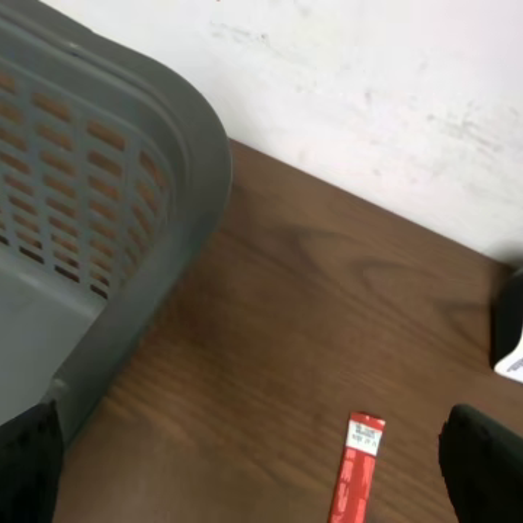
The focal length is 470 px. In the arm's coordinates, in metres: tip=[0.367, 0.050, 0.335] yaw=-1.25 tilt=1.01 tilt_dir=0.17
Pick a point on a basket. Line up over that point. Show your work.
Basket: pixel (6, 154)
Spot straight below the gripper: (146, 510)
Error right in the image ≈ -0.129 m
Error up in the image ≈ 0.204 m
Image right, in the arm's axes = (cos(yaw), sin(yaw)) = (cos(-1.25), sin(-1.25)) = (0.315, -0.949)
Image up, in the arm's axes = (-sin(yaw), cos(yaw)) = (0.949, 0.315)
Move = error right × image right + error up × image up = -0.129 × (0.315, -0.949) + 0.204 × (0.949, 0.315) = (0.153, 0.187) m
New position = tip + move = (0.367, 0.050) + (0.153, 0.187) = (0.520, 0.237) m
Distance to move = √(0.153² + 0.187²) = 0.242 m
Lined up already (within 0.02 m)? 0.242 ≥ 0.02, so no
